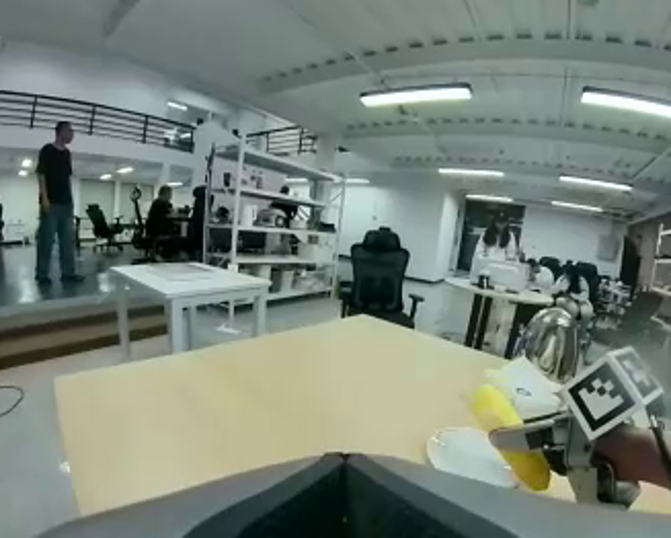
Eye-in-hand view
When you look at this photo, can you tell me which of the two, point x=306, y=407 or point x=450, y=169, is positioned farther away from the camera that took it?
point x=450, y=169
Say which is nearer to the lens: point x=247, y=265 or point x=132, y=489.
point x=132, y=489
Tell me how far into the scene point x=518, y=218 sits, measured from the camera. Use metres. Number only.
4.94
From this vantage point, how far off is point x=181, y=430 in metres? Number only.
0.40
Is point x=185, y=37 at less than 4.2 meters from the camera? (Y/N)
Y.
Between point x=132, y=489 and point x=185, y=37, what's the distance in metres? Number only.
3.57
